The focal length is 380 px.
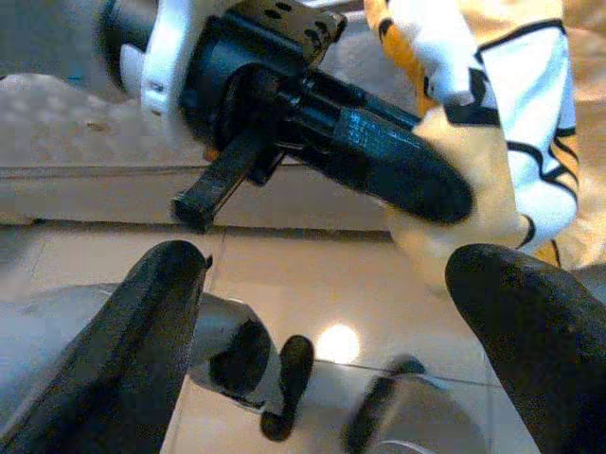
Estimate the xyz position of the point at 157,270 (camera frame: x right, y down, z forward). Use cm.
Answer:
(-3.1, 0.9, 8.1)

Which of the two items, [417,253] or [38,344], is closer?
[417,253]

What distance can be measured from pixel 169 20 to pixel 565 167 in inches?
6.79

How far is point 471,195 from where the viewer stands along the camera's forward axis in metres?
0.132

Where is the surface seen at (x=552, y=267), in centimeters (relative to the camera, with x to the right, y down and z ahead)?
(5.1, 0.8, 7.8)

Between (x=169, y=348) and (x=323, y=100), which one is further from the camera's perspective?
(x=323, y=100)

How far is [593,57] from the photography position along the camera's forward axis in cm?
28.8

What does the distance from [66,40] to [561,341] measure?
6.50 inches

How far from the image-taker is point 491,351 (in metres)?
0.088

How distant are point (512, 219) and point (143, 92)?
13.6cm

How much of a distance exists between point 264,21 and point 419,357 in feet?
2.072

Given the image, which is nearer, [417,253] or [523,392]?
[523,392]

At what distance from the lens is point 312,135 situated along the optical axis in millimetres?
132

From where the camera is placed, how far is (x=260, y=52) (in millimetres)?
120

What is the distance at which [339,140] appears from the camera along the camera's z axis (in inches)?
5.05

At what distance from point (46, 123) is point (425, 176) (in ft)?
2.125

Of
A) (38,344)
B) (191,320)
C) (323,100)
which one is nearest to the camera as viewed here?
(191,320)

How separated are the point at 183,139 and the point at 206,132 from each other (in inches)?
0.56

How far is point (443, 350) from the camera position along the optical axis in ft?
2.092

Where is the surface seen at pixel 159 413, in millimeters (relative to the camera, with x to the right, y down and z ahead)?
(-27, 35, 72)

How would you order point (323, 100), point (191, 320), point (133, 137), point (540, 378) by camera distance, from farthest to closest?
point (133, 137)
point (323, 100)
point (191, 320)
point (540, 378)

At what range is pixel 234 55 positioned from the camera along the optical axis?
12.0cm

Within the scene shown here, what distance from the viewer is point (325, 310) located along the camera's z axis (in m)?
0.730
